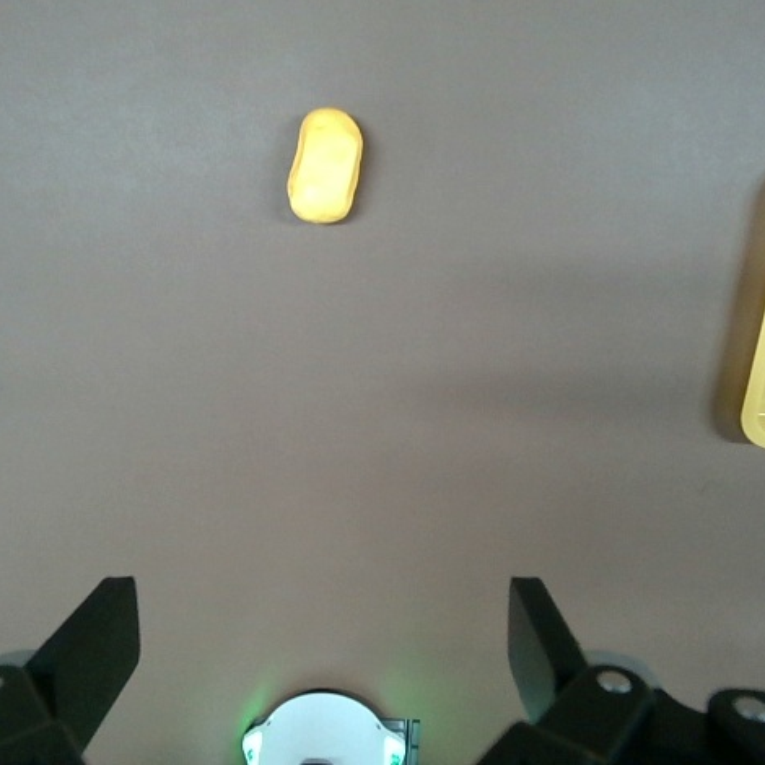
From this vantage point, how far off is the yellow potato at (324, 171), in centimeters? Maybe 51.4cm.
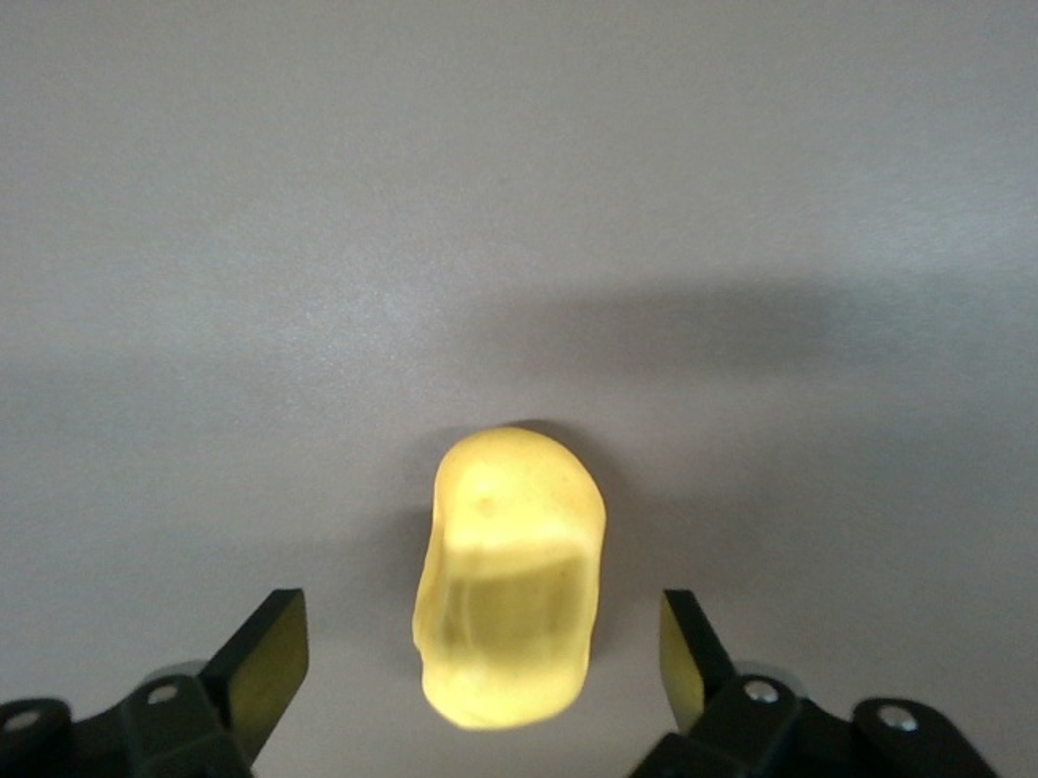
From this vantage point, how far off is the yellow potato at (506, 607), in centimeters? Maybe 16.8cm.
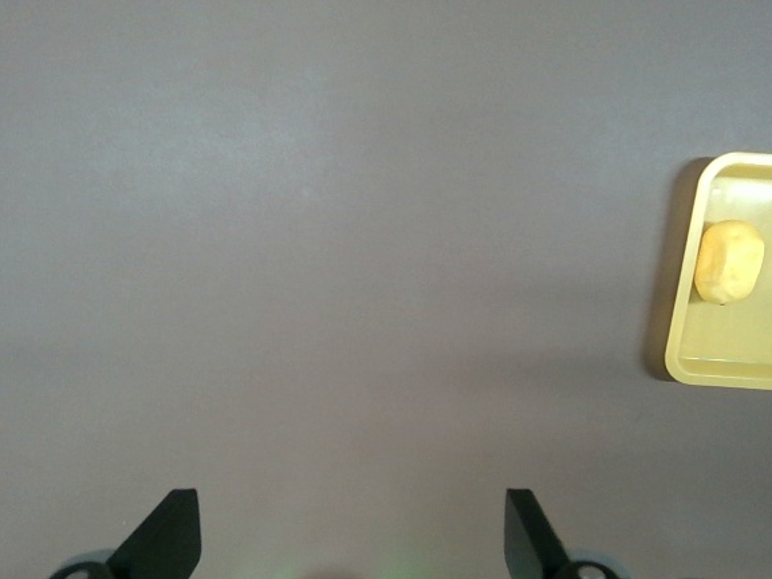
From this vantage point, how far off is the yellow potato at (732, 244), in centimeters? Maybe 56.0cm.
